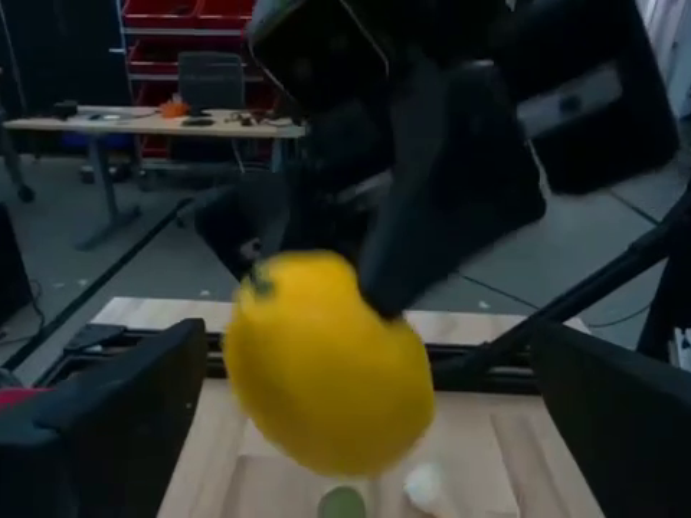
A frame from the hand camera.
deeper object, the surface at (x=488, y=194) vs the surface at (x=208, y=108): The surface at (x=208, y=108)
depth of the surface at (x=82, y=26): 368 centimetres
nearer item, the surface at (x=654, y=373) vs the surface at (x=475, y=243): The surface at (x=654, y=373)
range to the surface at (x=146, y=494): 8 centimetres
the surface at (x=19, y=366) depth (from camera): 188 centimetres
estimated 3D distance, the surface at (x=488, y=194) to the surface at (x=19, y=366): 228 centimetres
